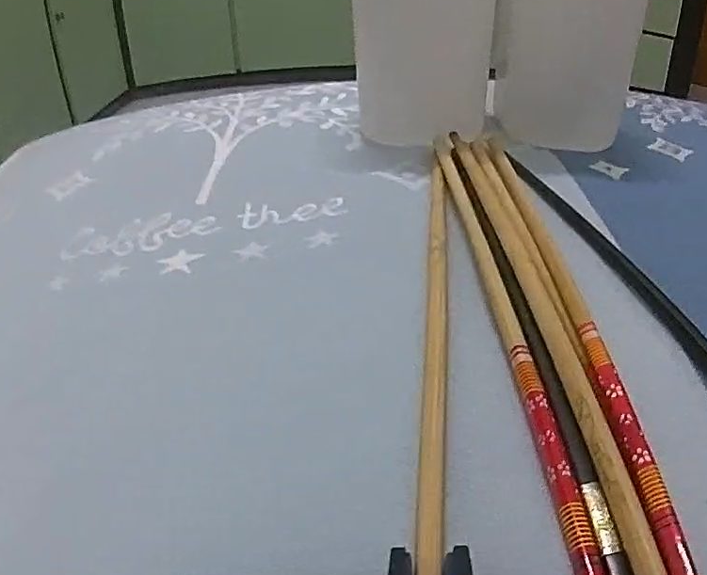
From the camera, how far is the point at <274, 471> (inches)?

About 6 inches

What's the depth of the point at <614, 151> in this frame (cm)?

About 29 centimetres

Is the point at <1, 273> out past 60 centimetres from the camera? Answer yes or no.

No

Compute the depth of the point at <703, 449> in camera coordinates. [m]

About 0.14 metres

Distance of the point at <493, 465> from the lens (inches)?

About 6 inches

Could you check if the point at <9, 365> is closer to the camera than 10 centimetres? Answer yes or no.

No

